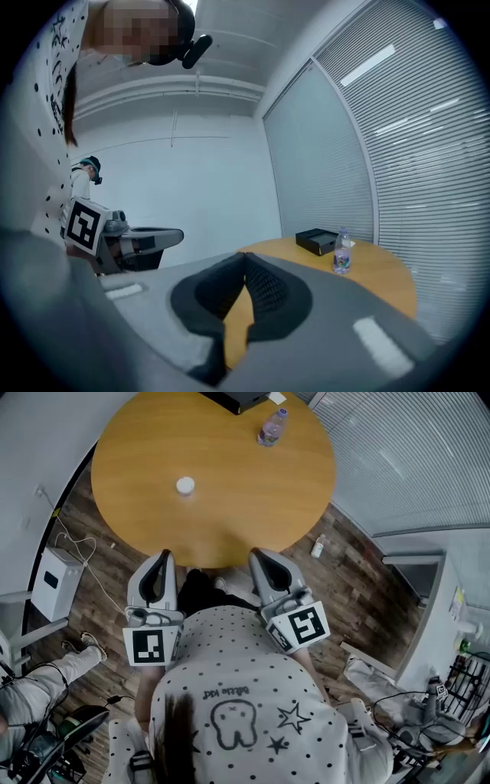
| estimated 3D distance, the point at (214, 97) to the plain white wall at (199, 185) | 170 centimetres |
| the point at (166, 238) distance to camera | 16 centimetres |
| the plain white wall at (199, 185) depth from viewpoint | 145 centimetres |
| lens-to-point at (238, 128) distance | 178 centimetres |
